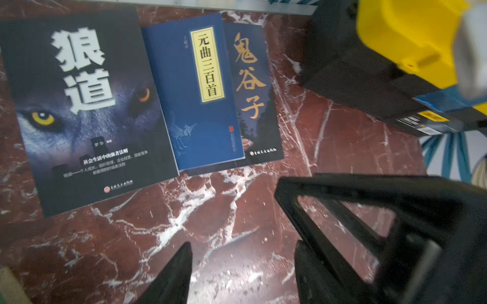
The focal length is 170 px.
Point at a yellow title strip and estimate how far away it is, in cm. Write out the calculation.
Position in the image: (208, 65)
Endpoints: (201, 29), (213, 100)
Span in the image = √((213 − 201)² + (100 − 29)²) = 72 px
True span ≈ 9.2 cm
Depth = focal length × true span ÷ span in the image = 170 × 9.2 ÷ 72 = 21.7 cm
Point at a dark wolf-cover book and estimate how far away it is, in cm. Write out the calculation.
Position in the image: (86, 110)
Endpoints: (63, 15), (111, 197)
Span in the image = √((111 − 63)² + (197 − 15)²) = 188 px
True span ≈ 20.9 cm
Depth = focal length × true span ÷ span in the image = 170 × 20.9 ÷ 188 = 18.9 cm
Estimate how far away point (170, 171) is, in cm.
20.6
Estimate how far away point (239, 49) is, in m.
0.26
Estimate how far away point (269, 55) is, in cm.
30.0
